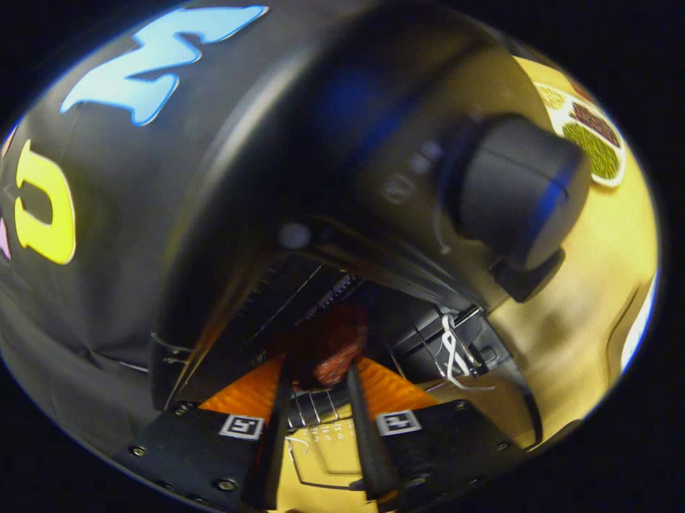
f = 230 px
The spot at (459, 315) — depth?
Approximately 13.3 cm
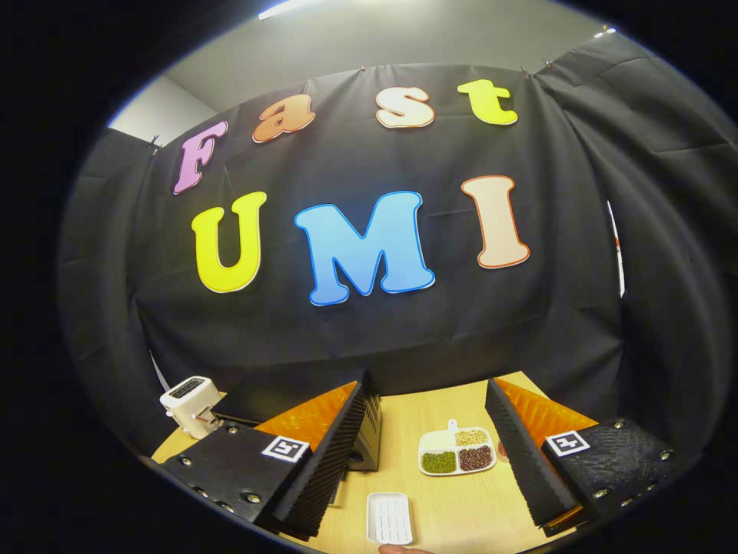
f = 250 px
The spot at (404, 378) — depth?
Approximately 62.2 cm
